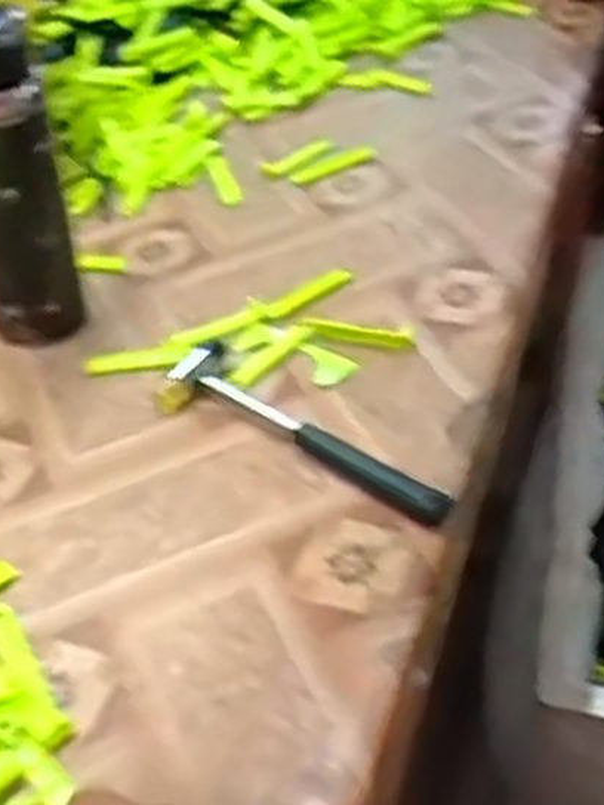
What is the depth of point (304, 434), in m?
0.677
